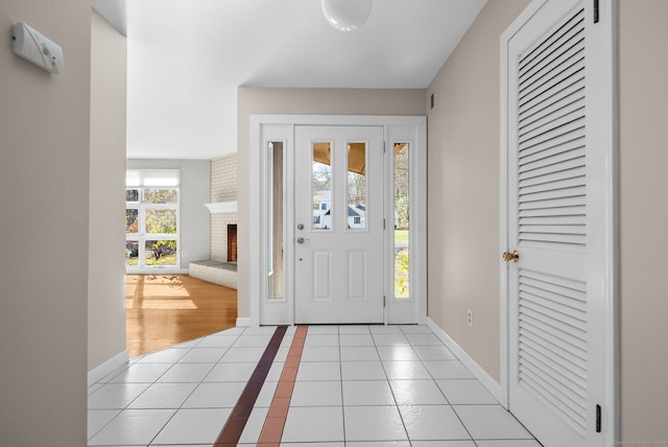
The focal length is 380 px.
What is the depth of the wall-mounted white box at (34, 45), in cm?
114.0
